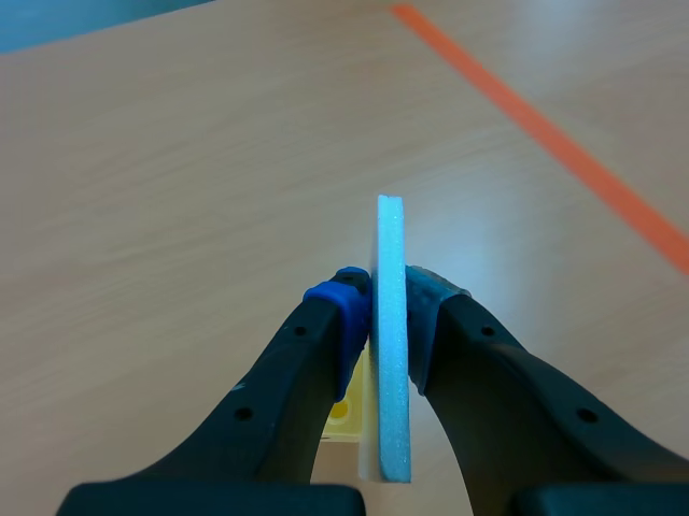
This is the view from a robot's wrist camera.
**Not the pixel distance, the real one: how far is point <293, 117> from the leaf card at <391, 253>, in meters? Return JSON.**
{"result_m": 0.205}

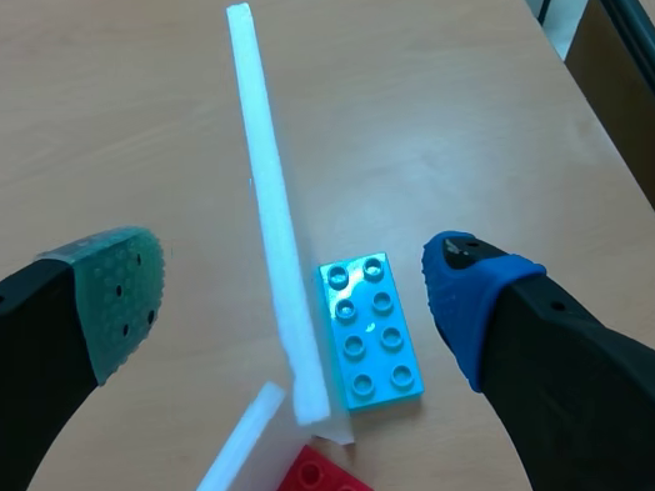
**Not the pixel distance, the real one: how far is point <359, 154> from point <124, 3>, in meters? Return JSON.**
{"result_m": 0.229}

